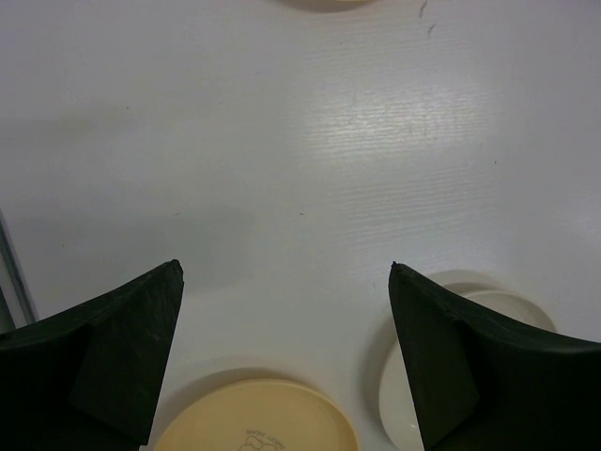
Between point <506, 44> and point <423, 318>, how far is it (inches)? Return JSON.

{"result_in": 12.0}

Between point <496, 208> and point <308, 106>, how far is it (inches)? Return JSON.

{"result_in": 7.9}

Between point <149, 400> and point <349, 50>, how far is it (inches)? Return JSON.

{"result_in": 10.9}

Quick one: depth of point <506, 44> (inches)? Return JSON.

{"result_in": 12.2}

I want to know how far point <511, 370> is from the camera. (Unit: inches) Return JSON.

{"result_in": 2.5}

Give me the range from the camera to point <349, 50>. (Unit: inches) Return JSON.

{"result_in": 11.5}

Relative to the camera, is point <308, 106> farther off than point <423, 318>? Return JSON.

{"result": true}

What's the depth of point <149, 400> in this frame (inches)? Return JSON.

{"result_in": 4.5}

